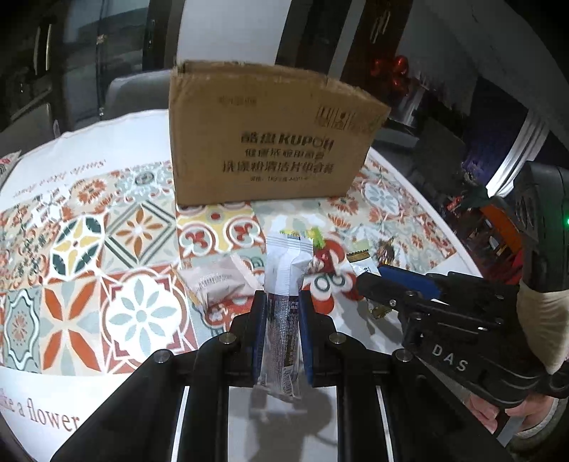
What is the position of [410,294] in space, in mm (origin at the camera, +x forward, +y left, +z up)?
(116, -80, -33)

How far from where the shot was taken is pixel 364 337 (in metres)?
0.18

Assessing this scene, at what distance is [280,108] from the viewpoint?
172mm

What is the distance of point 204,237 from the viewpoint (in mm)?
218

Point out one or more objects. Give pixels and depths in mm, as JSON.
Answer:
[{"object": "silver snack stick", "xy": [284, 284], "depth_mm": 123}]

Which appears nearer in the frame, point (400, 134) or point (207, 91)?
point (207, 91)

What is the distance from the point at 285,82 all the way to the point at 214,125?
0.237ft

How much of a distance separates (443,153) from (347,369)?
153.6 cm

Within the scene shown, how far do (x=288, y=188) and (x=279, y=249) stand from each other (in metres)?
0.16

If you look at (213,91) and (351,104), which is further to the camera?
(351,104)

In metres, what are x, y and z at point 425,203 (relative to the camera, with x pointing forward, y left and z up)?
(0.380, -0.298, 0.080)

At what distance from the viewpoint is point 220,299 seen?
0.17 meters

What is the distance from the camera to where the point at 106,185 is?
0.767 ft

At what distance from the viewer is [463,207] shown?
50.4 centimetres

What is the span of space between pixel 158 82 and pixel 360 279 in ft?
2.21

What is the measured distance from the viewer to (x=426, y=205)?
37.6 cm

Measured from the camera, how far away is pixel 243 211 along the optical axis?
0.829 ft

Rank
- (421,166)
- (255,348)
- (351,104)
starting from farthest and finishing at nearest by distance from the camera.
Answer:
(421,166) > (351,104) > (255,348)
